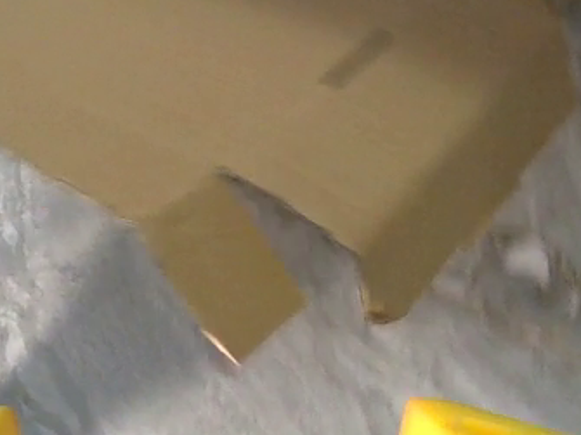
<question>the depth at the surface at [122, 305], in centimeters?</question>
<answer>42.4cm</answer>
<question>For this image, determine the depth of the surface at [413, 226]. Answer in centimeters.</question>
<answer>19.7cm</answer>
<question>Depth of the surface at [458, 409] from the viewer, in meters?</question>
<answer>0.092m</answer>
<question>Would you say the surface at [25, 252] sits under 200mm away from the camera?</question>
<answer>No</answer>
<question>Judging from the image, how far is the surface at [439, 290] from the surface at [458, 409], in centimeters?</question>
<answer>26.8cm</answer>
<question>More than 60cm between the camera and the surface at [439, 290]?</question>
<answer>No</answer>
